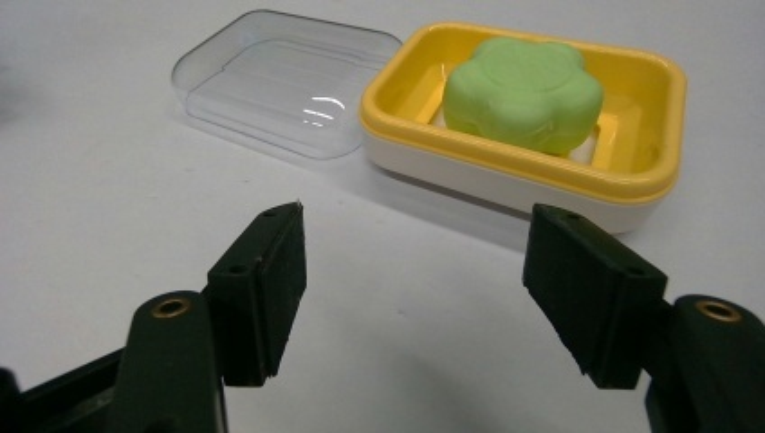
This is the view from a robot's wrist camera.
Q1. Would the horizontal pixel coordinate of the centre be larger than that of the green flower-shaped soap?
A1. no

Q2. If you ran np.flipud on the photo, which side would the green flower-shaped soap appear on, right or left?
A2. right

